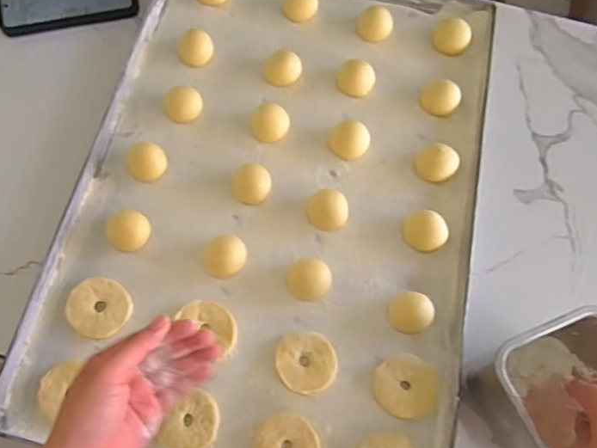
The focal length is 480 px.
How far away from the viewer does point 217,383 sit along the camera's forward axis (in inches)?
17.01

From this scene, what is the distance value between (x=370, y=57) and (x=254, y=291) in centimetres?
31.6

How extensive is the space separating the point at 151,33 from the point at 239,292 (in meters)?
0.34

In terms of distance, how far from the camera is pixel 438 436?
1.440ft

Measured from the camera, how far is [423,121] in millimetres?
583

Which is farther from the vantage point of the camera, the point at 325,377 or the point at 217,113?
the point at 217,113

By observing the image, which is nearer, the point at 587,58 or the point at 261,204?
the point at 261,204

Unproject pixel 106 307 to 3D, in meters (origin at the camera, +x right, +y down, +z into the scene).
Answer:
(-0.188, 0.081, 0.447)

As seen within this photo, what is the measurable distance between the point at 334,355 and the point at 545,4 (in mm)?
1838

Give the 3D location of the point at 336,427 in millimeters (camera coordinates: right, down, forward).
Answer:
(35, 188, 431)

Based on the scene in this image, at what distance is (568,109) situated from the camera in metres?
0.62

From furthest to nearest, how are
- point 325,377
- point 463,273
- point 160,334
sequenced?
point 463,273 → point 325,377 → point 160,334

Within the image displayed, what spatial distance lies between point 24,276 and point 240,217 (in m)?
0.23

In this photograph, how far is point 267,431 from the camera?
41.8 centimetres

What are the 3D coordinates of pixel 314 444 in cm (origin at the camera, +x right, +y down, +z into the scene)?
(1.4, 19.8, 41.8)

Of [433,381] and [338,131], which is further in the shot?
[338,131]

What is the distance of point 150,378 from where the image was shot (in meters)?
0.35

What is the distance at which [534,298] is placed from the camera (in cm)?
51.3

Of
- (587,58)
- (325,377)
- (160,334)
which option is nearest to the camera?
(160,334)

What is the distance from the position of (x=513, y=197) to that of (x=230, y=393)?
372mm

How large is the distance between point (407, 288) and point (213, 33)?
0.38 metres

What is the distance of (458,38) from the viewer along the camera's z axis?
62.1cm

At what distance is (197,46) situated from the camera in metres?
0.57
